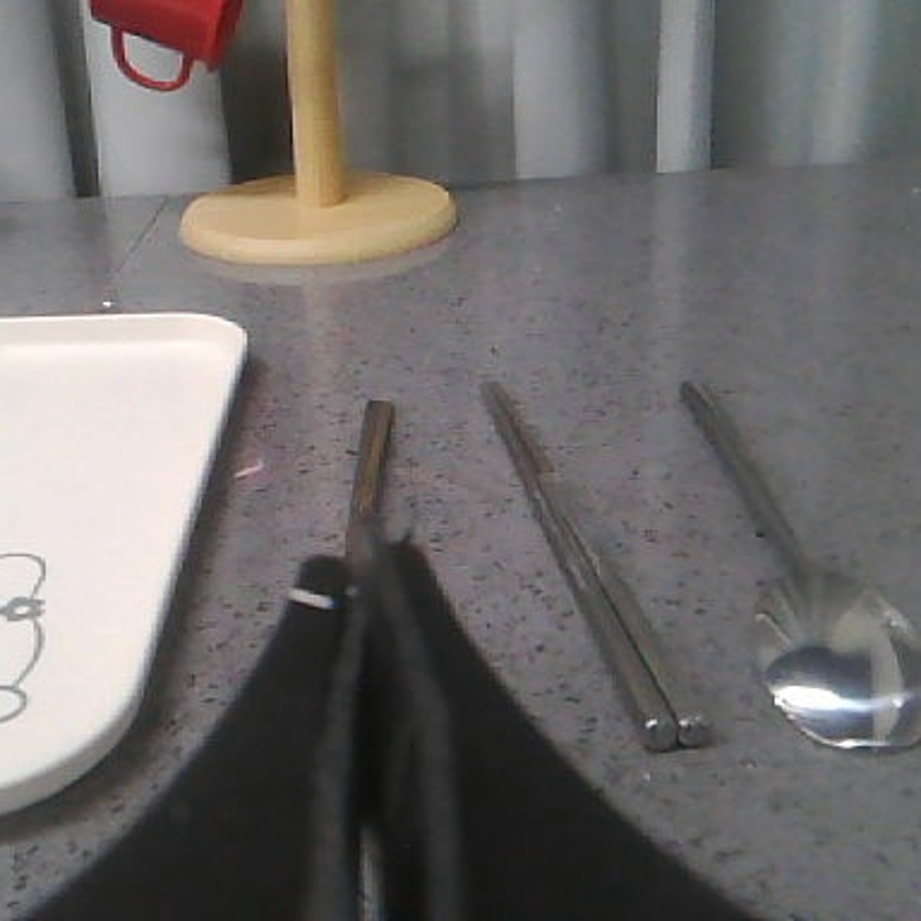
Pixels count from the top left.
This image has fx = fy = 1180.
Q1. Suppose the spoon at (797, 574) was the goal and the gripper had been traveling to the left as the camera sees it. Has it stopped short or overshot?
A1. overshot

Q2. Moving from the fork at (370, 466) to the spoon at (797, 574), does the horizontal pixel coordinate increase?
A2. yes

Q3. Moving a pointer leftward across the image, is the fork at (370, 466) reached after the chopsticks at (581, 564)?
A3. yes

